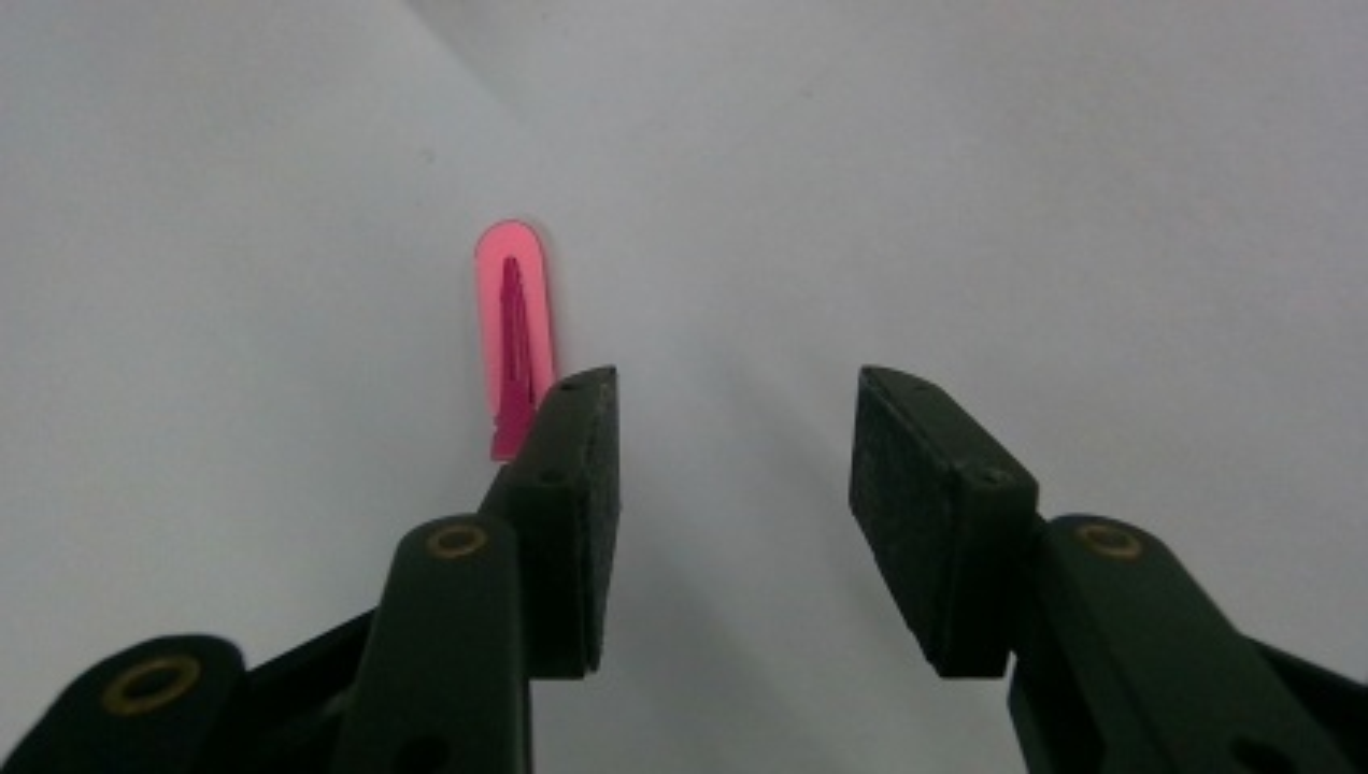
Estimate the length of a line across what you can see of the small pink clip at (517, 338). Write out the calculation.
True size ≈ 1.5 cm
Opposite edges: (482, 342), (549, 336)
Size in pixels = √((549 - 482)² + (342 - 336)²) = 67 px
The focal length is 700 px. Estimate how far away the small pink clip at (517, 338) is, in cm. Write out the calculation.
Depth = focal length × true size / size in pixels = 700 × 1.5 / 67 = 15.7 cm
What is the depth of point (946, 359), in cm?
14.1
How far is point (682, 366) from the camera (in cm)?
14.7
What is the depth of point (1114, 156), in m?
0.140
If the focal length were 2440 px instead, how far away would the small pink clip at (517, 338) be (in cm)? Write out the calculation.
Depth = focal length × true size / size in pixels = 2440 × 1.5 / 67 = 54.6 cm
